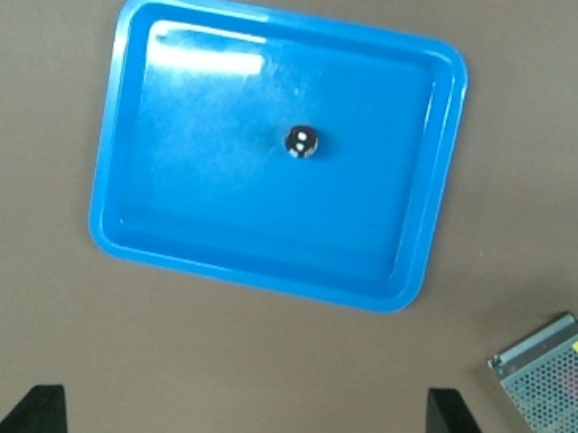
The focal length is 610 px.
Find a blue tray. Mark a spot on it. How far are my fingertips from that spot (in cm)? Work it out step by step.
Where the fingertips would meet: pixel (246, 421), depth ≈ 16.4 cm
Blue tray: pixel (207, 187), depth ≈ 62.3 cm
Ahead = object depth - fingertip depth = 62.3 - 16.4 = 45.9 cm
Right of the fingertips ≈ -6.8 cm
Down from the fingertips ≈ -6.5 cm
Straight-line distance = √(ahead² + right² + down²) = √(45.9² + (-6.8)² + (-6.5)²) = 46.9 cm
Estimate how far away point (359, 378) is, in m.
0.640
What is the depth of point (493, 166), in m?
0.605
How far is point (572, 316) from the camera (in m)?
0.610
